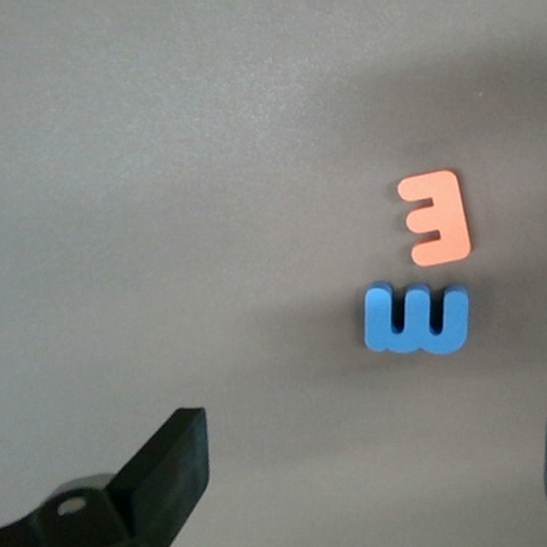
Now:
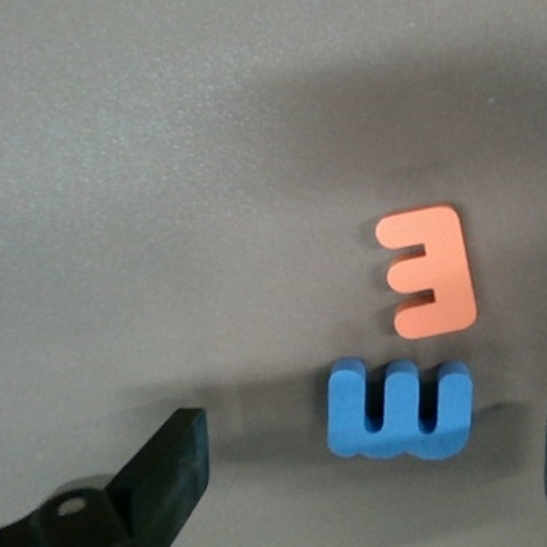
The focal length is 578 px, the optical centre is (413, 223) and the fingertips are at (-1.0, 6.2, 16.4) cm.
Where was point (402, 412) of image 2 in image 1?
[417, 320]
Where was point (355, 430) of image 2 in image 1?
[384, 333]
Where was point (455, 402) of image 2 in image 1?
[456, 313]
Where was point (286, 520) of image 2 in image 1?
[335, 399]
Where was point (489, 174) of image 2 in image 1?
[480, 147]
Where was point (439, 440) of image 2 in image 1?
[444, 340]
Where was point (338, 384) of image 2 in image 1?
[371, 300]
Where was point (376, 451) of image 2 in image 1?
[400, 347]
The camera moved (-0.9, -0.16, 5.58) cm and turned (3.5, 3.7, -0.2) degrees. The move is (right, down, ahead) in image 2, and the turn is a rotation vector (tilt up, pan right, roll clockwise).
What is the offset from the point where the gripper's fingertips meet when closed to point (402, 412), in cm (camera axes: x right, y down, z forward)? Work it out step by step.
Match in image 1: (417, 320)
Lens distortion: small
With the camera's turn undone = (417, 320) rotated by (-3.5, -3.7, 0.2) degrees = (379, 357)
Shift in y = 357 - 412 = -55 px
Pixels from centre = 357 - 223 = 134 px
Depth = (focal length * move down - pixels from centre * move ahead) / shift = (578 * (-0.16) - 134 * 5.58) / (-55) = (-92.48 - 747.72) / (-55) = -840.2 / (-55) = 15.3 cm
Right of the camera = (x - centre x) * depth / focal length = (402 - 413) * 15.3 / 578 = -0.3 cm
Down from the camera = (y - centre y) * depth / focal length = (412 - 223) * 15.3 / 578 = 5.0 cm
From the fingertips = (right, down, depth) - fingertips = (-0.3, 5.0, 15.3) - (-1.0, 6.2, 16.4) = (0.7, -1.2, -1.1) cm
Between the fingers? maybe
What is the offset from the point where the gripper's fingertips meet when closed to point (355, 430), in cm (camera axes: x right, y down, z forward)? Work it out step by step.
Match in image 1: (384, 333)
Lens distortion: small
With the camera's turn undone = (384, 333) rotated by (-3.5, -3.7, 0.2) degrees = (345, 371)
Shift in y = 371 - 430 = -59 px
Pixels from centre = 371 - 223 = 148 px
Depth = (focal length * move down - pixels from centre * move ahead) / shift = (578 * (-0.16) - 148 * 5.58) / (-59) = (-92.48 - 825.84) / (-59) = -918.32 / (-59) = 15.6 cm
Right of the camera = (x - centre x) * depth / focal length = (355 - 413) * 15.6 / 578 = -1.6 cm
Down from the camera = (y - centre y) * depth / focal length = (430 - 223) * 15.6 / 578 = 5.6 cm
From the fingertips = (right, down, depth) - fingertips = (-1.6, 5.6, 15.6) - (-1.0, 6.2, 16.4) = (-0.6, -0.6, -0.8) cm
Between the fingers? yes
